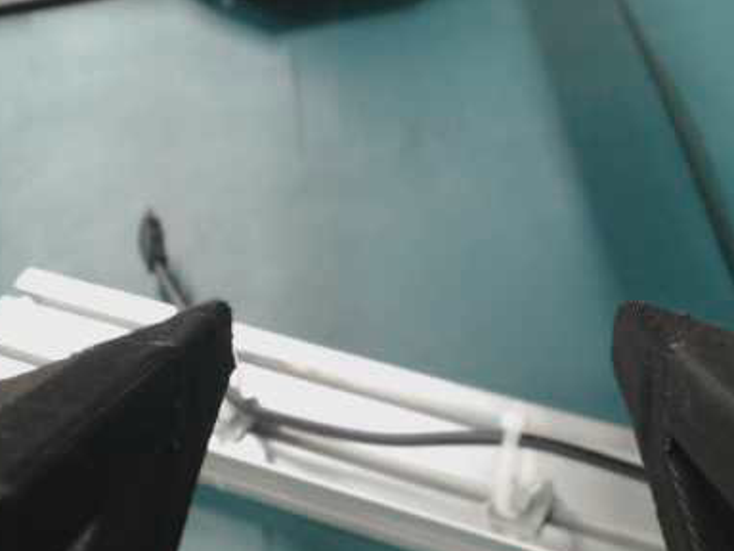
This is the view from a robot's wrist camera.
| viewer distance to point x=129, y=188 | 0.637 m |
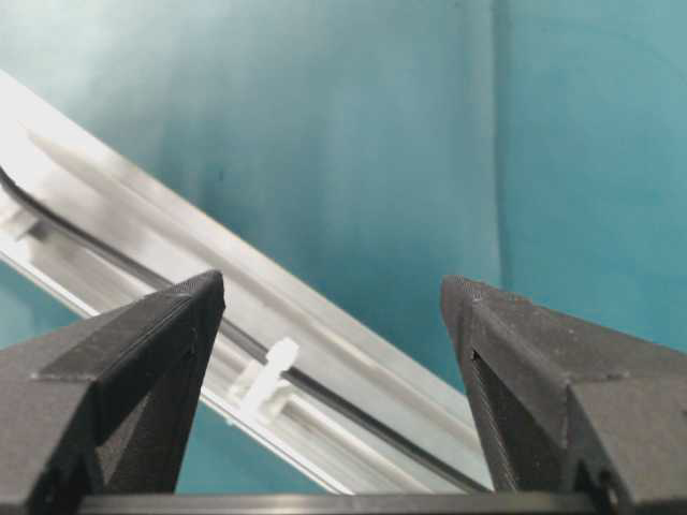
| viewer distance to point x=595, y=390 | 0.089 m |
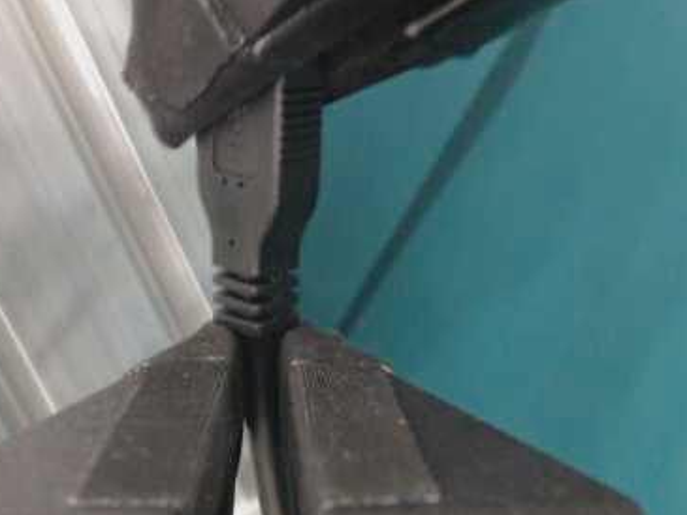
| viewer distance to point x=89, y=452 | 0.104 m |
